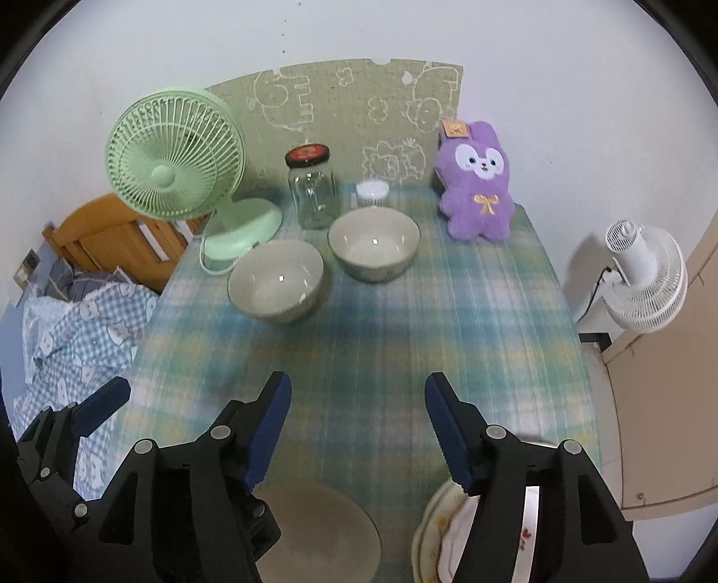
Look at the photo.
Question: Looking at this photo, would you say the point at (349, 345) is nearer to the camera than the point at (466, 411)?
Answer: No

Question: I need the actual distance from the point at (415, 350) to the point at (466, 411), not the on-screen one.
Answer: About 25.5 cm

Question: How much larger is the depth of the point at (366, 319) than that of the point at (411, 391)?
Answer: About 6.1 cm

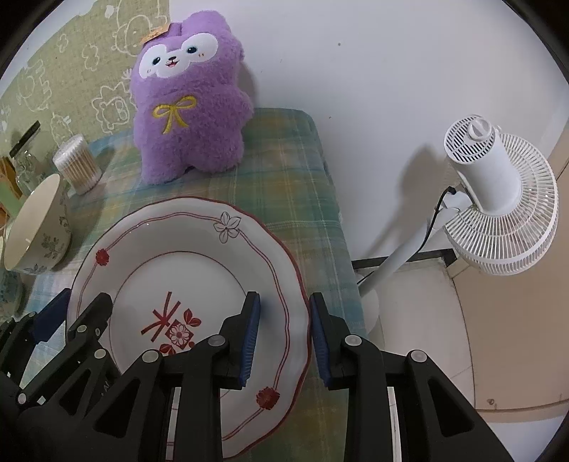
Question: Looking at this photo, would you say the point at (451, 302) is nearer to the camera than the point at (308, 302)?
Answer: No

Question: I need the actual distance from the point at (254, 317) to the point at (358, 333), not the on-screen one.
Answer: About 8.1 cm

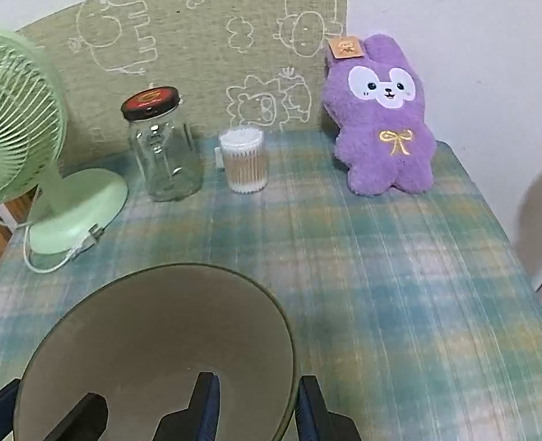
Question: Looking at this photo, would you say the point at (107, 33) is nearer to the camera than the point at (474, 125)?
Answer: Yes

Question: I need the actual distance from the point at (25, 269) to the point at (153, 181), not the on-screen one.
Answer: About 21.7 cm

